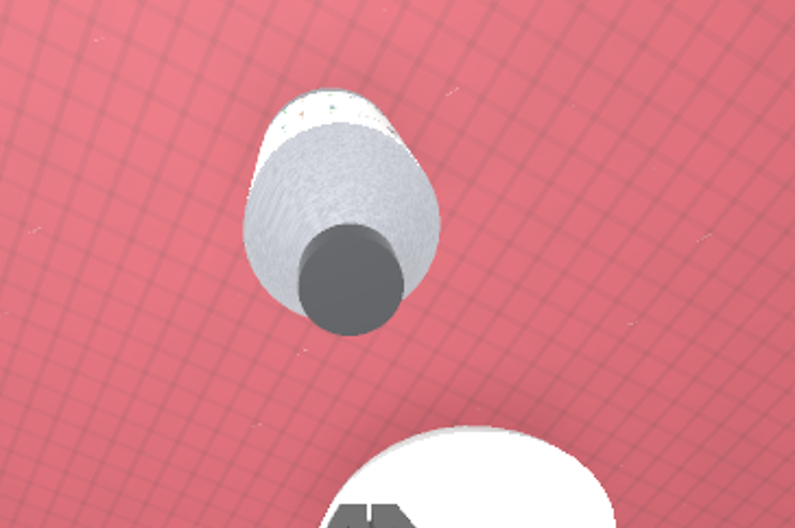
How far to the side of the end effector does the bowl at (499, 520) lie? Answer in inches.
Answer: 4.6 to the right
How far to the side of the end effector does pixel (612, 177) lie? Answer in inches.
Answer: 5.8 to the right
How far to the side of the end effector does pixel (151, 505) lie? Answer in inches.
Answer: 4.2 to the left
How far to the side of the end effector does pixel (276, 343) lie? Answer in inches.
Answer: 1.0 to the left
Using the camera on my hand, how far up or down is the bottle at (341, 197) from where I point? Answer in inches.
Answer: 0.7 up
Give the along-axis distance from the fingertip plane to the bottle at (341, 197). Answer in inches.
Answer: 5.2
